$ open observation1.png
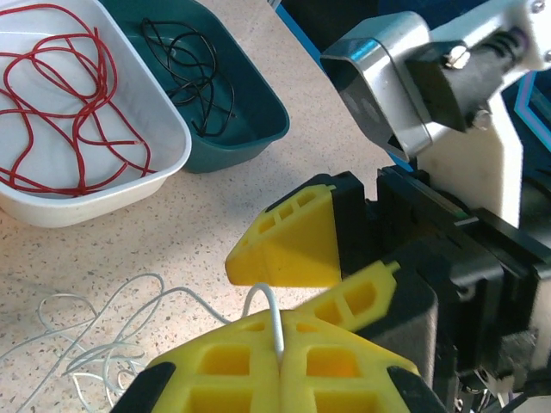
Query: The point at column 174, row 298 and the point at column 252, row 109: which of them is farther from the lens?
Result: point at column 252, row 109
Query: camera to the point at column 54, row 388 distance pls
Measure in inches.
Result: 9
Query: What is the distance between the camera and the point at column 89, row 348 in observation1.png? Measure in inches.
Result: 10
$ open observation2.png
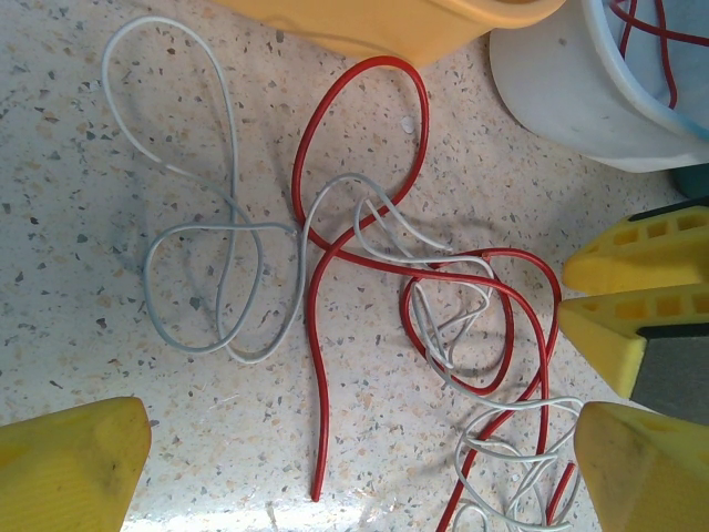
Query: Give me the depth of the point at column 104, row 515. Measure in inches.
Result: 3
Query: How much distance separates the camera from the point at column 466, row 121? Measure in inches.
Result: 8
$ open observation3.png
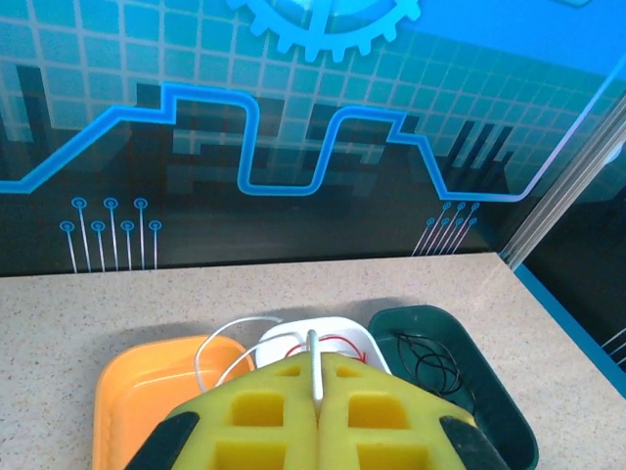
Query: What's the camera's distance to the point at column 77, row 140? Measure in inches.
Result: 17
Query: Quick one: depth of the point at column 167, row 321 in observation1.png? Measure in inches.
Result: 11
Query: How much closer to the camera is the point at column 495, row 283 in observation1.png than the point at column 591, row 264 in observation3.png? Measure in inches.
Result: 26
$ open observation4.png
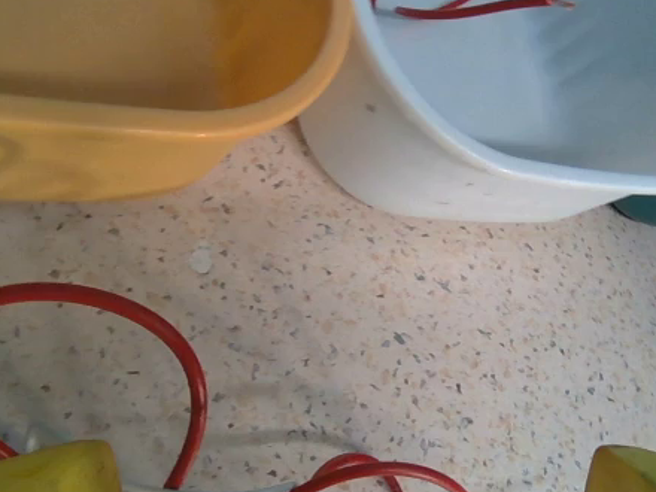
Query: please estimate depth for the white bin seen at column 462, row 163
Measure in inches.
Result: 6
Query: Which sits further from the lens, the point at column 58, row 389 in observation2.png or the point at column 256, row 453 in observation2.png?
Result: point at column 256, row 453 in observation2.png
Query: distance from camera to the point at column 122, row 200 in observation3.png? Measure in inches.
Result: 20
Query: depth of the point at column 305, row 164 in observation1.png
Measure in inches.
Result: 20
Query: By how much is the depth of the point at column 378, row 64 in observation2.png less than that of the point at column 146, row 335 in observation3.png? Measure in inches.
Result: 13
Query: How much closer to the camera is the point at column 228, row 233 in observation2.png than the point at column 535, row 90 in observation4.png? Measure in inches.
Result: 5
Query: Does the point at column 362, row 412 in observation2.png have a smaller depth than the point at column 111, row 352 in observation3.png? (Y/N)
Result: Y
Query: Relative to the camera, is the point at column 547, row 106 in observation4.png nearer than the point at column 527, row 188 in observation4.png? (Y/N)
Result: N
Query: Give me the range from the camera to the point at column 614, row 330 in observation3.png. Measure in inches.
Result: 28
